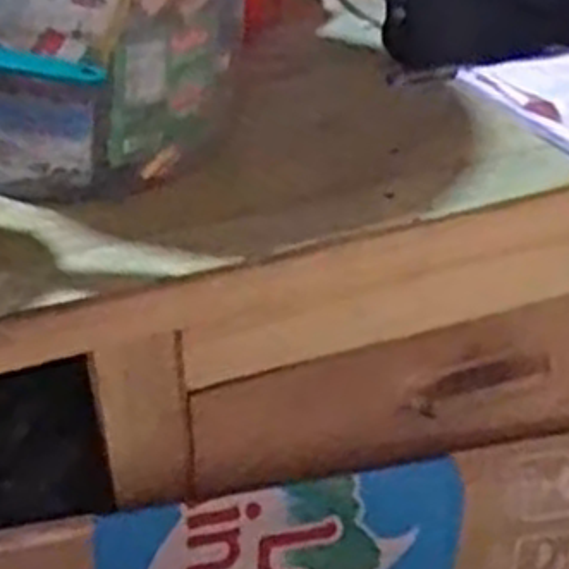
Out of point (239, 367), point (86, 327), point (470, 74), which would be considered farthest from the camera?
point (470, 74)

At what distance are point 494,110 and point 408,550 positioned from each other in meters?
0.298

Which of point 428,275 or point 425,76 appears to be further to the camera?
point 425,76

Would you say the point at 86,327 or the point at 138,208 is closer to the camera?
the point at 86,327

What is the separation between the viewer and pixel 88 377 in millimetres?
679

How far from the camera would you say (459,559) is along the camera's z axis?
827mm

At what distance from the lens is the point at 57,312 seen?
2.101ft

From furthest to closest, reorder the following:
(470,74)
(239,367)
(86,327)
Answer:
1. (470,74)
2. (239,367)
3. (86,327)

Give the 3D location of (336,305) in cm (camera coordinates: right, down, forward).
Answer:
(3.1, 1.2, 70.8)

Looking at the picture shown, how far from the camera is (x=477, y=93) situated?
79.9 cm

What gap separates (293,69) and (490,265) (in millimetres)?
204

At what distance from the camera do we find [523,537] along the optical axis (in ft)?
2.699

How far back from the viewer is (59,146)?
69.2 centimetres

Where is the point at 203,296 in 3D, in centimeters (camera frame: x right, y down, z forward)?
(-4.6, 0.7, 66.8)

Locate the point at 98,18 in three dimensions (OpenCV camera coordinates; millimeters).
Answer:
(-103, -148, 642)

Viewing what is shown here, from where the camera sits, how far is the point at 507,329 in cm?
79.5

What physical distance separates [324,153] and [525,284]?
15.0 centimetres

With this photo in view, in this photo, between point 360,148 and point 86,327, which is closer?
point 86,327

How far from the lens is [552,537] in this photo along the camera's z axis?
0.824 meters

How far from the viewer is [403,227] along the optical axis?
2.254 ft

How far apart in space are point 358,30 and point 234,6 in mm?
192

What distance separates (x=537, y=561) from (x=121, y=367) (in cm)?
33.9

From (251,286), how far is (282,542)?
0.590 ft
